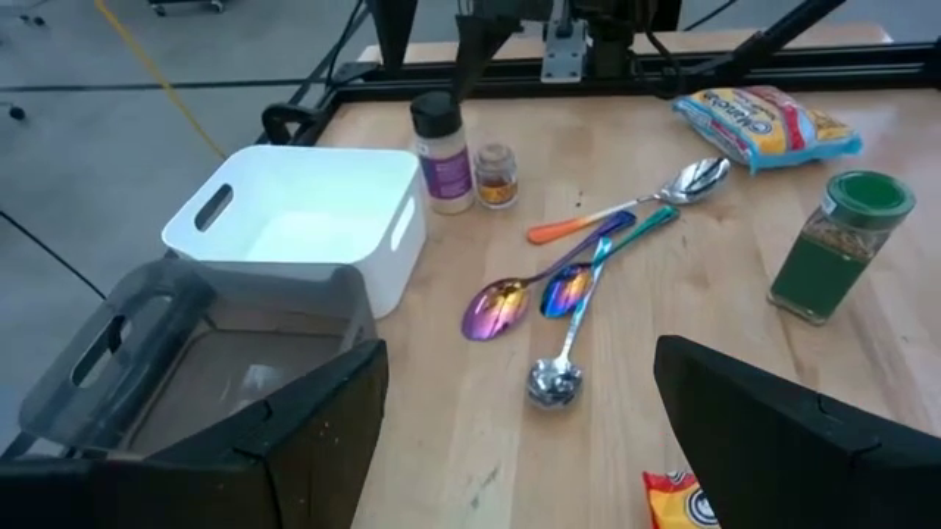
> To land on the tiny jar seen at (868, 203), should the black lid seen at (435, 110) move up or down on screen?
down
> Pretend the robot grabs the black lid and brings it to the tiny jar seen at (868, 203). Does the gripper carry it left or right in the frame?
right
> Given that the tiny jar seen at (868, 203) won't move, must the purple label go left or right to reach it?
right
> Is the straight-line distance from the robot's fingertips to the spice jar seen at (494, 160) more than 0.1 metres?
yes
> The tiny jar seen at (868, 203) is the goal; which way does the spice jar seen at (494, 160) move relative to the camera: farther or closer?
closer
> Is the purple label farther from or closer to the camera than the tiny jar seen at (868, 203)? State which.
farther
